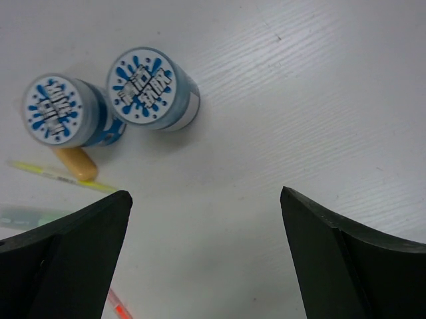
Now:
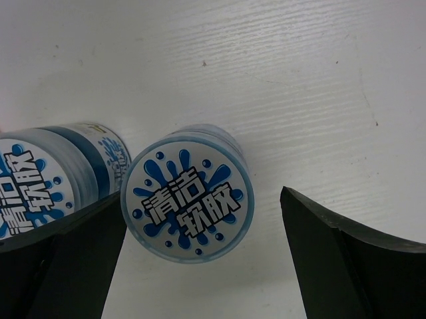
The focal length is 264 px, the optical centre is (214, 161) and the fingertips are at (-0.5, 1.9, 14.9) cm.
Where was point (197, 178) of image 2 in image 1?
[145, 70]
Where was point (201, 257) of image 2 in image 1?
[156, 120]
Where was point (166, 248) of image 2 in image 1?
[136, 119]
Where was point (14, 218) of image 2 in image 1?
[52, 124]
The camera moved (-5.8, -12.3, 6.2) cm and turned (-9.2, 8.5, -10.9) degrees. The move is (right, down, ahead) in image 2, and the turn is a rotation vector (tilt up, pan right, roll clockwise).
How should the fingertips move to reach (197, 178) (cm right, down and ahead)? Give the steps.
Same point in image 1: (145, 70)
Lens distortion: small
Corrected for the turn = (145, 70) rotated by (9.2, -8.5, 10.9) degrees = (120, -4)
Disparity in y = -4 - 178 = -182 px
Pixels from centre = -4 - 161 = -165 px
Depth = (focal length * move down - pixels from centre * move ahead) / disparity = (264 * (-12.3) - (-165) * 6.2) / (-182) = (-3247.2 - (-1023)) / (-182) = -2224.2 / (-182) = 12.2 cm
Right of the camera = (x - centre x) * depth / focal length = (197 - 214) * 12.2 / 264 = -0.8 cm
Down from the camera = (y - centre y) * depth / focal length = (178 - 161) * 12.2 / 264 = 0.8 cm
Offset = (right, down, depth) - fingertips = (-0.8, 0.8, 12.2) - (-0.5, 1.9, 14.9) = (-0.3, -1.1, -2.7) cm
Between the fingers? no
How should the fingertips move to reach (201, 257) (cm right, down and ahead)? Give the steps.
Same point in image 1: (156, 120)
Lens distortion: small
Corrected for the turn = (156, 120) rotated by (9.2, -8.5, 10.9) degrees = (124, 57)
Disparity in y = 57 - 257 = -200 px
Pixels from centre = 57 - 161 = -104 px
Depth = (focal length * move down - pixels from centre * move ahead) / disparity = (264 * (-12.3) - (-104) * 6.2) / (-200) = (-3247.2 - (-644.8)) / (-200) = -2602.4 / (-200) = 13.0 cm
Right of the camera = (x - centre x) * depth / focal length = (201 - 214) * 13.0 / 264 = -0.6 cm
Down from the camera = (y - centre y) * depth / focal length = (257 - 161) * 13.0 / 264 = 4.7 cm
Offset = (right, down, depth) - fingertips = (-0.6, 4.7, 13.0) - (-0.5, 1.9, 14.9) = (-0.1, 2.8, -1.9) cm
Between the fingers? maybe
